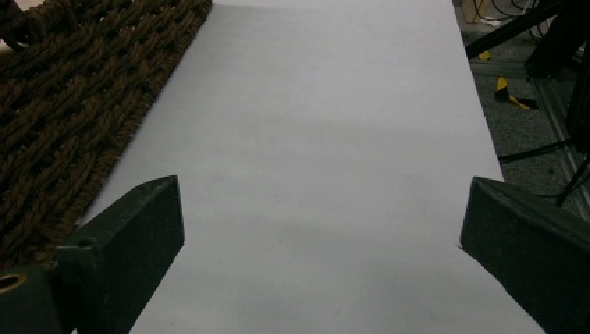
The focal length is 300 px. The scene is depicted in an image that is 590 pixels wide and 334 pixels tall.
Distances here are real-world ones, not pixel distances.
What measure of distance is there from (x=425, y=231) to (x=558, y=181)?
97.4 cm

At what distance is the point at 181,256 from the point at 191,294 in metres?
0.018

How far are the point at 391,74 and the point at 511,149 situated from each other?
0.906 meters

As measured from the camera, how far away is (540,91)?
1014 millimetres

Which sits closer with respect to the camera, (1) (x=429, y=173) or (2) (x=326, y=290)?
(2) (x=326, y=290)

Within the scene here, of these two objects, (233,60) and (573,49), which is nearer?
(233,60)

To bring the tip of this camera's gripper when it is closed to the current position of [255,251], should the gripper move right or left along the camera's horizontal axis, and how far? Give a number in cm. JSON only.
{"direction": "left", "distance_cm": 2.7}

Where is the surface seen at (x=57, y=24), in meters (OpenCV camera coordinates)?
(-0.103, -0.062, 0.130)

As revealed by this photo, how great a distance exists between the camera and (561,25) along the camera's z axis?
3.054 ft

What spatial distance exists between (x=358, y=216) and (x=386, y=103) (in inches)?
3.27

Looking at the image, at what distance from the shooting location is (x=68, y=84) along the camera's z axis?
0.141m

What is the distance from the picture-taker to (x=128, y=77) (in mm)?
178

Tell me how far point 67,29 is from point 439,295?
0.653ft

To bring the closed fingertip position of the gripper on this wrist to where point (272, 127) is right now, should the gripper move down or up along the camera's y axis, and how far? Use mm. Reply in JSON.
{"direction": "up", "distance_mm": 31}

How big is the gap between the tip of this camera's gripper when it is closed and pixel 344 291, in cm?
5.0

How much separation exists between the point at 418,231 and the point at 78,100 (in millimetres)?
175

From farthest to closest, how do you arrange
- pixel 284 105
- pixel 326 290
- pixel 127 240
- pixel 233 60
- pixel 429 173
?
pixel 233 60
pixel 284 105
pixel 429 173
pixel 326 290
pixel 127 240

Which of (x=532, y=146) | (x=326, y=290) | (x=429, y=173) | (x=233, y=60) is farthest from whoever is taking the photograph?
(x=532, y=146)

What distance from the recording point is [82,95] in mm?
149

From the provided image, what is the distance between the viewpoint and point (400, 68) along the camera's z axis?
0.212 m

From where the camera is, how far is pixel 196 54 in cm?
23.2

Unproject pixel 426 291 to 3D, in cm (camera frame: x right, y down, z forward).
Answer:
(5.5, 5.2, 12.6)

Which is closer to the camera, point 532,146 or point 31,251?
point 31,251

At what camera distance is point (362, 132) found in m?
0.178

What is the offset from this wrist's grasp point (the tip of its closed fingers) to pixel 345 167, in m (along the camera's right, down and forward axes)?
(0.019, -0.006, 0.052)

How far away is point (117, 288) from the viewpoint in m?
0.061

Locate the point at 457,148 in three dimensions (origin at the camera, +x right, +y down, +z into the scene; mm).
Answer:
(91, -10, 169)
